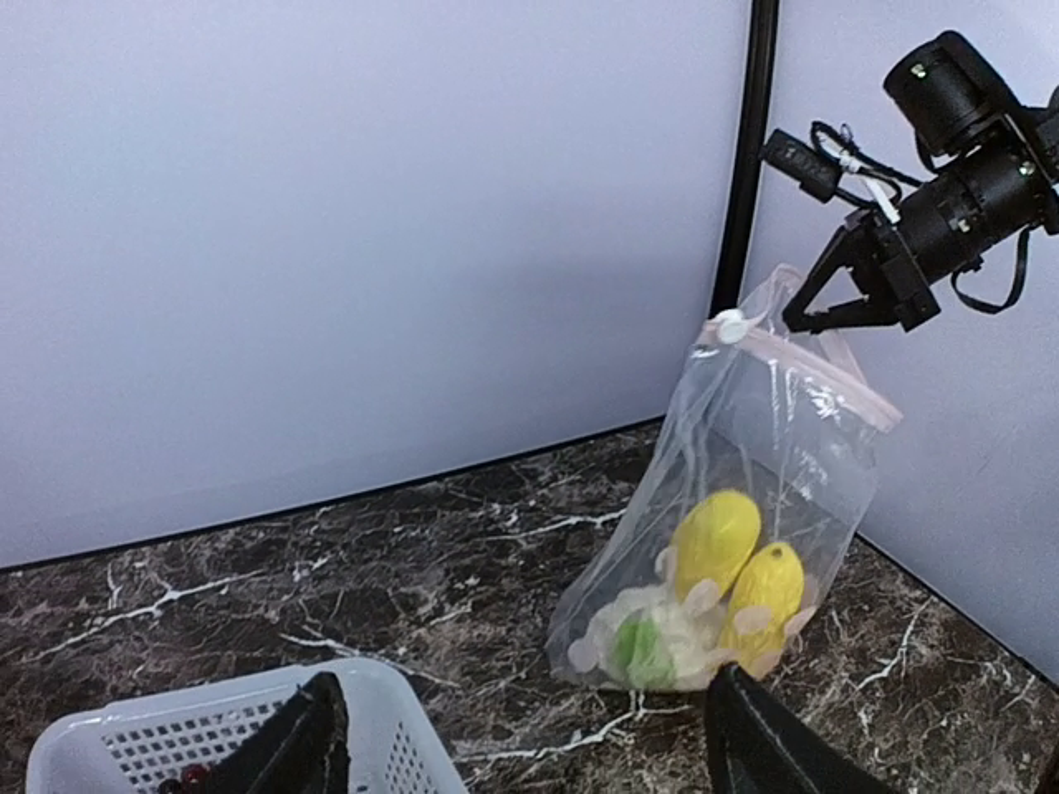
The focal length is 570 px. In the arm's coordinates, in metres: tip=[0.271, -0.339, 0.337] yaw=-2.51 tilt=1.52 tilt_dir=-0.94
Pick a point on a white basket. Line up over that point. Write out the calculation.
White basket: at (123, 748)
Going straight down, the gripper lands: below the image
Offset right in the image ≈ -0.239 m
Offset up in the image ≈ 0.068 m
Image right, in the arm's axes = (cos(yaw), sin(yaw)) = (cos(-2.51), sin(-2.51)) = (-0.807, -0.590)
Image up, in the arm's axes = (-sin(yaw), cos(yaw)) = (0.590, -0.807)
Move = offset right · image right + offset up · image up = -0.239 · (-0.807, -0.590) + 0.068 · (0.590, -0.807) = (0.233, 0.086) m
Goal = tip + move = (0.271, -0.339) + (0.233, 0.086) = (0.504, -0.253) m
Distance to move = √(0.233² + 0.086²) = 0.248 m
Lined up to begin with (within 0.02 m)? 0.248 ≥ 0.02, so no
